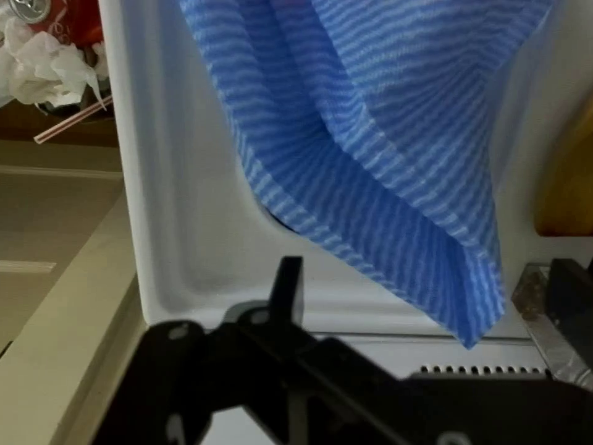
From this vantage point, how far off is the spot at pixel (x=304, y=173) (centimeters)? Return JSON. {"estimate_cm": 20.1}
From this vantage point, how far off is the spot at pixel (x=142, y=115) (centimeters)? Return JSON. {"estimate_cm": 29.4}
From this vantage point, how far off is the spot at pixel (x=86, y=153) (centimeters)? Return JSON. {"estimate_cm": 112.5}
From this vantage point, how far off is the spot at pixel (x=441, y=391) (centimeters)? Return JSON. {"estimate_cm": 8.8}
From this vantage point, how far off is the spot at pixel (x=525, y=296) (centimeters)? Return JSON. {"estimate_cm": 34.1}
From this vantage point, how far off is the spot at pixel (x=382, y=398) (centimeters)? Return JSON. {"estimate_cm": 7.9}
